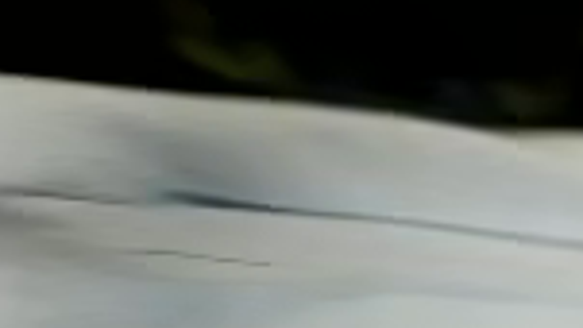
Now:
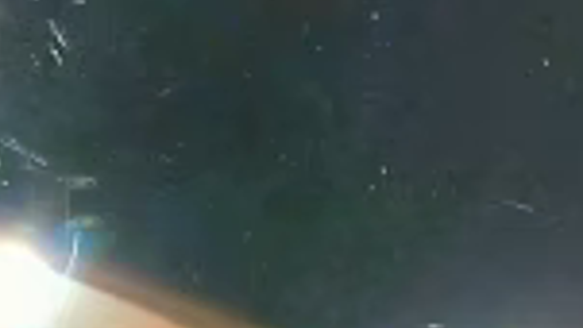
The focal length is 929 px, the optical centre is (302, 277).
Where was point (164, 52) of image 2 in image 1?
out of view
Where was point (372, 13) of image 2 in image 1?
out of view
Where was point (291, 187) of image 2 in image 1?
out of view
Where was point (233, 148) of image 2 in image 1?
out of view
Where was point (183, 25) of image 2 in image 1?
out of view
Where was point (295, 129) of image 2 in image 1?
out of view
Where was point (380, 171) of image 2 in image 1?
out of view
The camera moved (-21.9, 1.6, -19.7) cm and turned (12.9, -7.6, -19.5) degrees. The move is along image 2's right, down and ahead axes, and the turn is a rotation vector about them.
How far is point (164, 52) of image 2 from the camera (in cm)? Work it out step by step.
In image 1: out of view, so can't triangulate
Depth by eye ~ 39.7 cm
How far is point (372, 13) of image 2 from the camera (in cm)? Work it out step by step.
In image 1: out of view, so can't triangulate
Depth by eye ~ 42.3 cm
